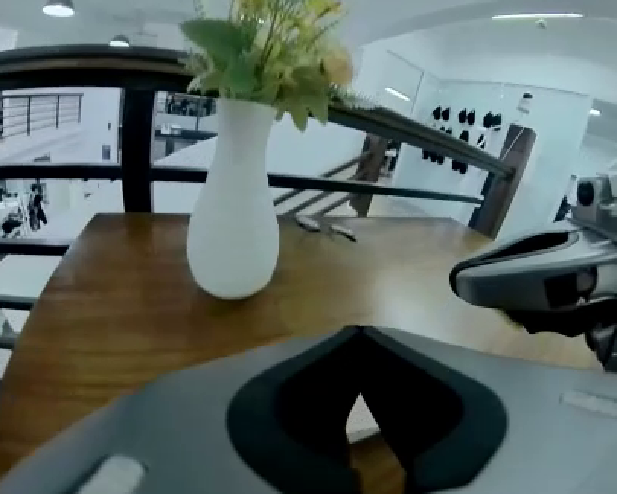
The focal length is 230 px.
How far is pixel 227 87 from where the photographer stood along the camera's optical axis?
0.521ft

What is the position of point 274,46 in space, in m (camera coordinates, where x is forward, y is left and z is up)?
(0.143, 0.033, 0.154)

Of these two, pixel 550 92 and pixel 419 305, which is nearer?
pixel 419 305

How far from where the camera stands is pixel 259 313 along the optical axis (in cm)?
25.8

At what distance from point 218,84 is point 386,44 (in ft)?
11.915

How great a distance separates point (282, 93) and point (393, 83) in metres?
3.915

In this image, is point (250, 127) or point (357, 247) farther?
point (357, 247)

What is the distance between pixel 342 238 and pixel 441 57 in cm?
438.4

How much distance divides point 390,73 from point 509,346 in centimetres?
396.8

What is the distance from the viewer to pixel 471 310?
0.995 feet

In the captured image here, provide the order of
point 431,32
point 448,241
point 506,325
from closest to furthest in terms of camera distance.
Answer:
point 506,325 → point 448,241 → point 431,32

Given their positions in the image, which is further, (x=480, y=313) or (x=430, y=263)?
(x=430, y=263)

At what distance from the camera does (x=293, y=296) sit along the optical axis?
0.953 feet

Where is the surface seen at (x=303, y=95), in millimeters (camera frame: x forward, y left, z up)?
(189, 9, 140)

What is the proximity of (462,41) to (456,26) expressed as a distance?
291mm

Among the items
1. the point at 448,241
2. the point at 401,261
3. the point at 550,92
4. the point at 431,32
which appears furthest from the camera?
the point at 431,32

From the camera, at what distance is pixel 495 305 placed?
109 millimetres

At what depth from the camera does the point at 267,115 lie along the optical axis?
0.626ft

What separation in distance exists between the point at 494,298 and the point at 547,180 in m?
3.367

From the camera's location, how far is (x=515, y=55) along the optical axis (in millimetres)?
1689

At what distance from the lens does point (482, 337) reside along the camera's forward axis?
0.834 feet

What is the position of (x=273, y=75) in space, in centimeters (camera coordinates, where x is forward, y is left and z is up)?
(16.6, 3.5, 14.3)

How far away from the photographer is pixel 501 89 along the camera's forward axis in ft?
6.869
